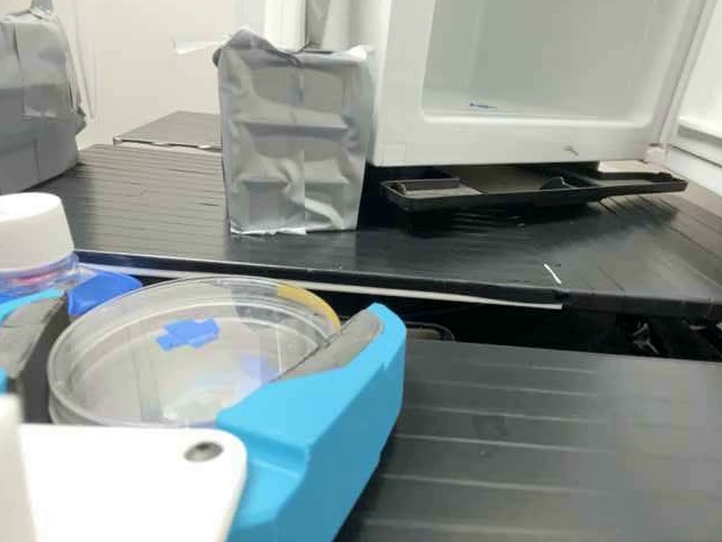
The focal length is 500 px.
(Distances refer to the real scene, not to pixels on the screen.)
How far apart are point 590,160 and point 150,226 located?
0.379 meters

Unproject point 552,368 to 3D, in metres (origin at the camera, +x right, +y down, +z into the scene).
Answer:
(0.076, 0.039, 0.198)

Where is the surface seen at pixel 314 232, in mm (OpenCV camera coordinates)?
(-32, -26, 342)

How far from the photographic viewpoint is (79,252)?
0.961ft

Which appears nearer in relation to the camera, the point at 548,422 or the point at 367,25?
the point at 548,422

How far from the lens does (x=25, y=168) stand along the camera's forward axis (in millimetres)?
366

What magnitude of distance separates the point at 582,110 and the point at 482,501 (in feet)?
1.592

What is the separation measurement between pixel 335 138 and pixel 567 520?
0.817 ft

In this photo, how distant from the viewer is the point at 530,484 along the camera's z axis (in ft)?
0.480

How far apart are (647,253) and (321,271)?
23.1 cm

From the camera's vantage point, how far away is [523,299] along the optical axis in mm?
287

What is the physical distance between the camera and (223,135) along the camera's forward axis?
0.990 feet

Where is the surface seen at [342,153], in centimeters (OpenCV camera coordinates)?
(-1.2, -7.7, 32.5)

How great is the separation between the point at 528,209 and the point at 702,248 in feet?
0.413

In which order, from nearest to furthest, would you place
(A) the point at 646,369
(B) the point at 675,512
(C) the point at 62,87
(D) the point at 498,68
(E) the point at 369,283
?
(B) the point at 675,512 < (A) the point at 646,369 < (E) the point at 369,283 < (C) the point at 62,87 < (D) the point at 498,68

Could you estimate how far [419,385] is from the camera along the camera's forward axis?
18.2 cm

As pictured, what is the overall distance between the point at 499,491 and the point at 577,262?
21.9 cm

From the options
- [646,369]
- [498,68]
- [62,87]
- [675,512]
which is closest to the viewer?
[675,512]

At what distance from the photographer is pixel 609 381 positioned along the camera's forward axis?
193mm

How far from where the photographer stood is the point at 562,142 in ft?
1.416

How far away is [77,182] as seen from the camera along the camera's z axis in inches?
15.86

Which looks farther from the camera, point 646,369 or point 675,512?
point 646,369

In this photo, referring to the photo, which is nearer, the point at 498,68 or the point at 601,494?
the point at 601,494
